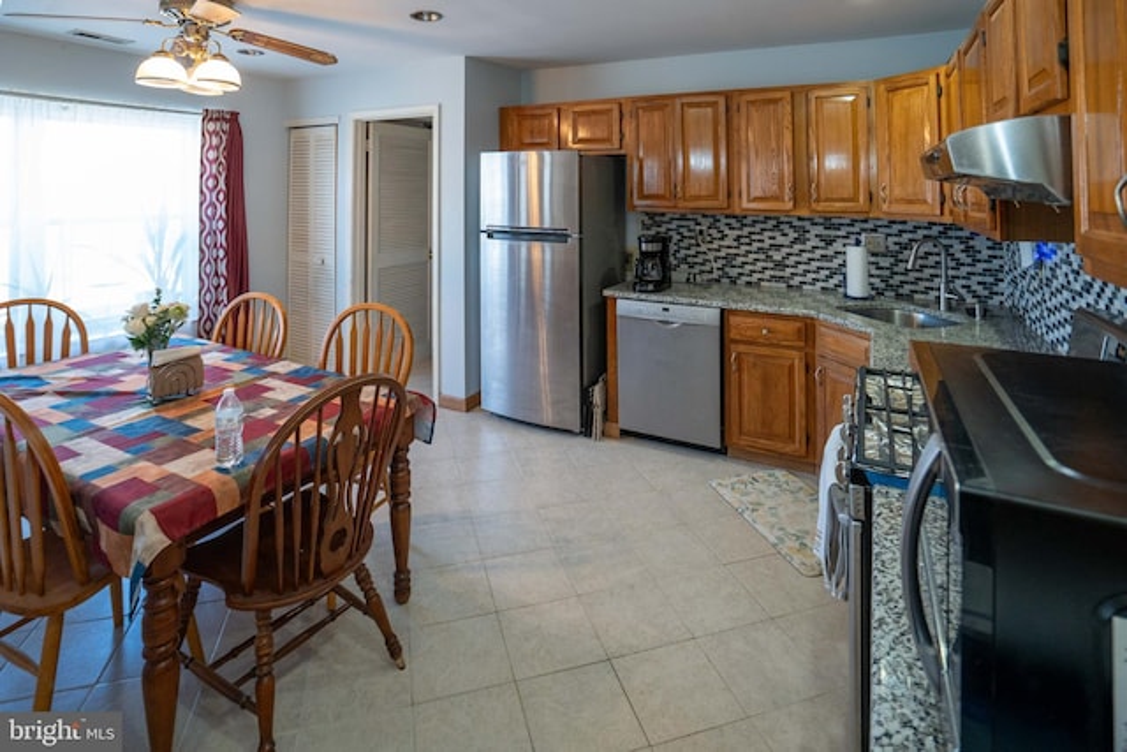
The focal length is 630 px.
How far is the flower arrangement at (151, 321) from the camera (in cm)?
224.4
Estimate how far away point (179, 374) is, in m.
2.184
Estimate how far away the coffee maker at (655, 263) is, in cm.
395.9
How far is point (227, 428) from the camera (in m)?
1.675
